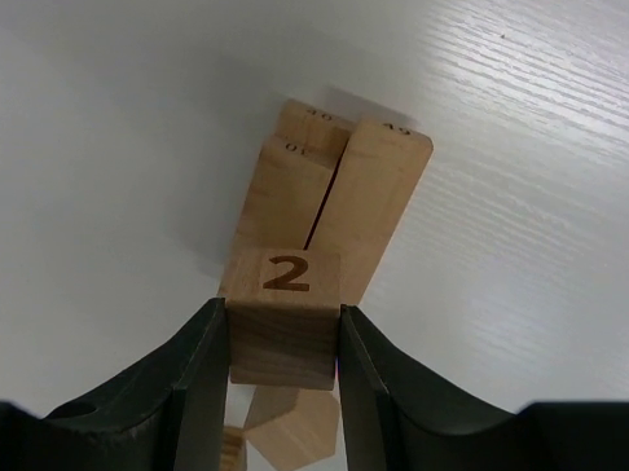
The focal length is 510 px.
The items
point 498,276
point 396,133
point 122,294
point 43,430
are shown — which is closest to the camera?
point 43,430

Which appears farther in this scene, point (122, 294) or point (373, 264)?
point (122, 294)

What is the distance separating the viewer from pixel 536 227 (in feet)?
0.625

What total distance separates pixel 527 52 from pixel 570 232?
0.220 ft

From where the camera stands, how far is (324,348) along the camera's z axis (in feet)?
0.449

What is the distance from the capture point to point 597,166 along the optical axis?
179 millimetres

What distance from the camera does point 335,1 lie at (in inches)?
6.55

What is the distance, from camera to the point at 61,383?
0.844 feet

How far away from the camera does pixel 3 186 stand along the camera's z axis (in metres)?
0.212

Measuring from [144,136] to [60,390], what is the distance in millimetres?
152

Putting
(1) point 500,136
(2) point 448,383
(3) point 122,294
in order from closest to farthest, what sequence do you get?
1. (2) point 448,383
2. (1) point 500,136
3. (3) point 122,294

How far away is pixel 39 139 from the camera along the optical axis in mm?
200

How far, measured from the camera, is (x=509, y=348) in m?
0.214

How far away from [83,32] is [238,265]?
10.9 centimetres

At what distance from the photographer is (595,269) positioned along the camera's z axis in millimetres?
195

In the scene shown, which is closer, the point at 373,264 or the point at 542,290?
the point at 373,264

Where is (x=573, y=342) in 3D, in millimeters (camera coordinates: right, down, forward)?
(105, 43, 209)

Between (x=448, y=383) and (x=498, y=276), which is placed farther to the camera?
(x=498, y=276)

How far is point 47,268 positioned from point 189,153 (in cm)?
9.4

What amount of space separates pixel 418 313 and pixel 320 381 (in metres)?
0.082

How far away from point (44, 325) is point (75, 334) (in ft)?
0.053

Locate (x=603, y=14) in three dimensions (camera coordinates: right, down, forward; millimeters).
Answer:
(89, -68, 159)

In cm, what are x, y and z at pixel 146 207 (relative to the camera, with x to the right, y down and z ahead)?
(-6.9, -1.2, 20.7)
